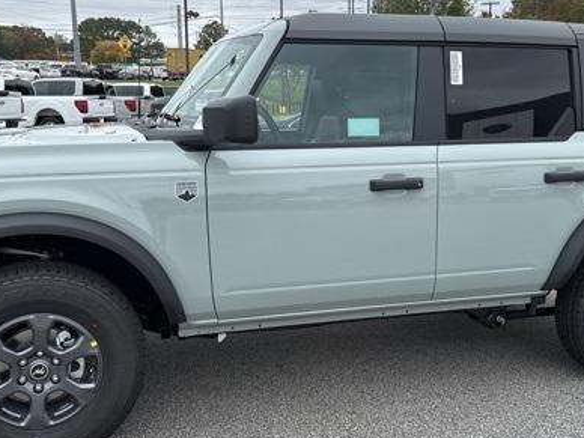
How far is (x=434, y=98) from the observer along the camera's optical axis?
134 inches

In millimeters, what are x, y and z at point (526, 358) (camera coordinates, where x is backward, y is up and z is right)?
(-4180, -830, 1388)

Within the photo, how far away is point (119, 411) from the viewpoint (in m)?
3.07

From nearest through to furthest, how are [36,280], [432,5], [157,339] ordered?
1. [36,280]
2. [157,339]
3. [432,5]

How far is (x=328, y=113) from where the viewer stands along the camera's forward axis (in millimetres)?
3272

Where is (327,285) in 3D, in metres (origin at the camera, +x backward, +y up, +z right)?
(-3.27, -0.31, 0.16)

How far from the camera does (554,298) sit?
438 cm

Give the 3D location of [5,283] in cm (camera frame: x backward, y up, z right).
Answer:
(-287, -26, -117)

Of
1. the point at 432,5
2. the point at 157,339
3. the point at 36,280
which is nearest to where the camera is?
the point at 36,280

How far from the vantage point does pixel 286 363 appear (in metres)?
4.13

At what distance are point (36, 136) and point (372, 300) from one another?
1800mm

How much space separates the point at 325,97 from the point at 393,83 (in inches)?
13.5

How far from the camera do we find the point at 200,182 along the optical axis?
302 cm

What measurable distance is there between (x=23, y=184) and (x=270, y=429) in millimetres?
1573

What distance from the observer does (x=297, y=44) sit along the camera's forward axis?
325cm

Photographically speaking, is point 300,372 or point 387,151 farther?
point 300,372

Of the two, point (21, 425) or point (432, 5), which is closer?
point (21, 425)

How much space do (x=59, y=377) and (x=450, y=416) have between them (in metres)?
1.84

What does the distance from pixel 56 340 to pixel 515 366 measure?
255 centimetres

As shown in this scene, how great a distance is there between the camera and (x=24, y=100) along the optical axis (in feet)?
61.5

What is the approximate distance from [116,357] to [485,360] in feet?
7.32

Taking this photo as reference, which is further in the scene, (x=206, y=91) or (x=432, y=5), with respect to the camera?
(x=432, y=5)

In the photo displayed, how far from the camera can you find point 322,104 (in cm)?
329
